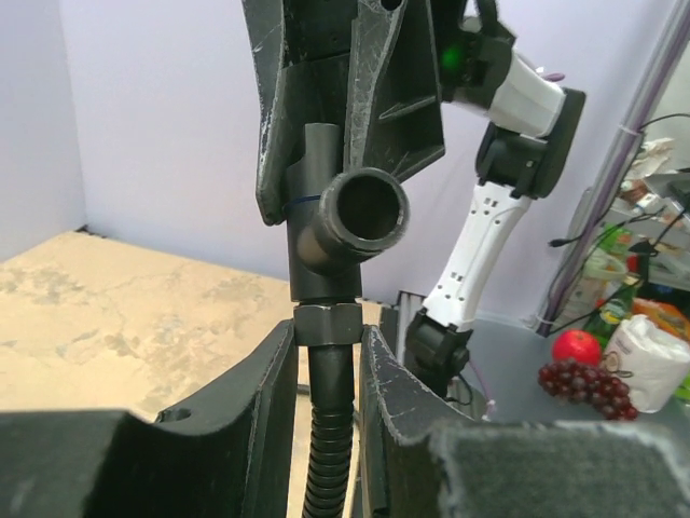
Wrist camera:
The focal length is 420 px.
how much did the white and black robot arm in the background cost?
can't tell from the photo

Say the depth of the spot at pixel column 359, row 94. Report lengths in cm.
14.1 cm

Tell me how far into the scene the spot at pixel column 578, row 249 sits, measured from the camera. Report lengths in cm.
78.7 cm

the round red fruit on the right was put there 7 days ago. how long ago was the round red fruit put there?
7 days ago

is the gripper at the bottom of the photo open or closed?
it's closed on the black part between its jaws.

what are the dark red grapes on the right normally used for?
eating

What's farther from the viewpoint: the spot at pixel column 447, row 272 or the floppy hose near column 327, row 453?
The spot at pixel column 447, row 272

